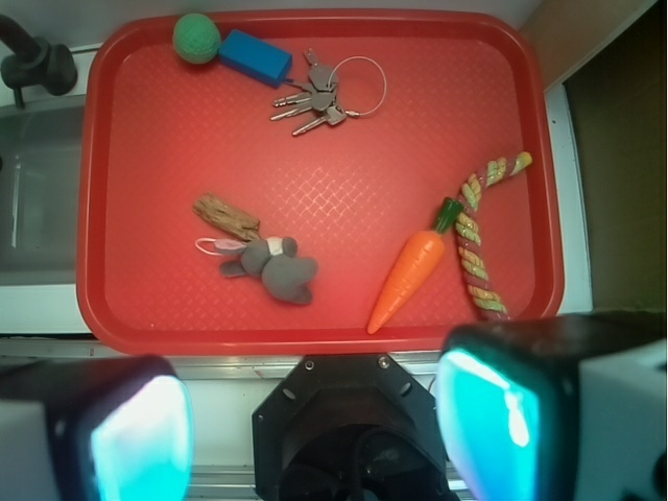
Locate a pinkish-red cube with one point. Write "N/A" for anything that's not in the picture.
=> N/A
Give the pixel coordinates of the orange carrot. Write "N/A" for anything that's not in the picture.
=> (409, 275)
